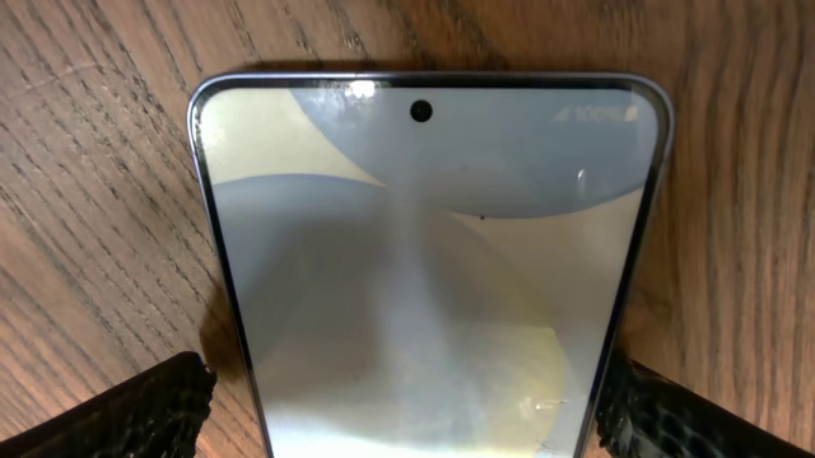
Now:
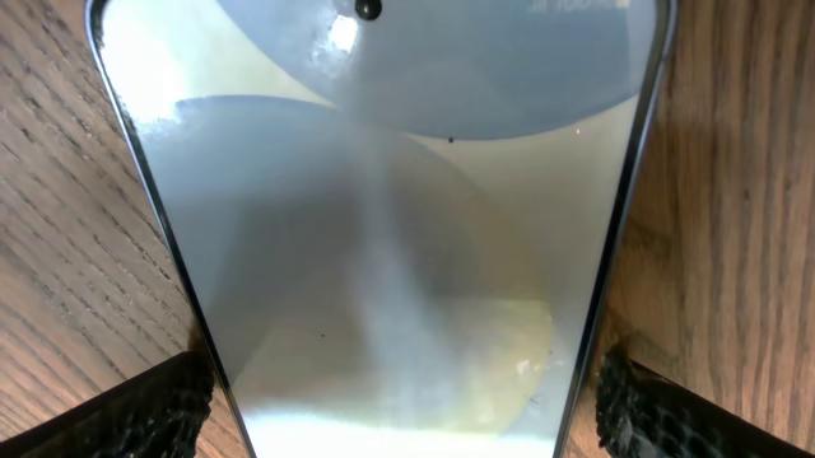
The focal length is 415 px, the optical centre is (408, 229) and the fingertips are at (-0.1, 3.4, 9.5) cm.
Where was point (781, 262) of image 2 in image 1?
[773, 327]
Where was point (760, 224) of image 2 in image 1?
[753, 293]
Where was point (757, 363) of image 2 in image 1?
[754, 418]
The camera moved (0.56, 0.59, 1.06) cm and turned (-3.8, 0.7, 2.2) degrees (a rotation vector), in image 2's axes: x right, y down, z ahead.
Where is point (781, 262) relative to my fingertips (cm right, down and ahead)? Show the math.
In image 1: (773, 327)
Lens distortion: small
Corrected for the turn = (773, 327) rotated by (3.8, -0.7, -2.2) degrees = (763, 284)
Parallax in y = 284 - 262 = 22 px
Pixels from centre = 284 - 229 = 55 px
Depth = (focal length × move down - pixels from centre × move ahead) / parallax = (415 × 0.59 - 55 × 1.06) / 22 = (244.85 - 58.3) / 22 = 186.55 / 22 = 8.5 cm
Right of the camera = (x - centre x) × depth / focal length = (781 - 408) × 8.5 / 415 = 7.6 cm
Down from the camera = (y - centre y) × depth / focal length = (262 - 229) × 8.5 / 415 = 0.7 cm
From the fingertips = (right, down, depth) - fingertips = (7.6, 0.7, 8.5) - (-0.1, 3.4, 9.5) = (7.7, -2.7, -1.0) cm
Between the fingers? no
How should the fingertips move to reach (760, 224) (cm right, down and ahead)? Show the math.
In image 1: (753, 293)
Lens distortion: small
Corrected for the turn = (753, 293) rotated by (3.8, -0.7, -2.2) degrees = (744, 252)
Parallax in y = 252 - 224 = 28 px
Pixels from centre = 252 - 229 = 23 px
Depth = (focal length × move down - pixels from centre × move ahead) / parallax = (415 × 0.59 - 23 × 1.06) / 28 = (244.85 - 24.38) / 28 = 220.47 / 28 = 7.9 cm
Right of the camera = (x - centre x) × depth / focal length = (760 - 408) × 7.9 / 415 = 6.7 cm
Down from the camera = (y - centre y) × depth / focal length = (224 - 229) × 7.9 / 415 = -0.1 cm
From the fingertips = (right, down, depth) - fingertips = (6.7, -0.1, 7.9) - (-0.1, 3.4, 9.5) = (6.8, -3.5, -1.6) cm
Between the fingers? no
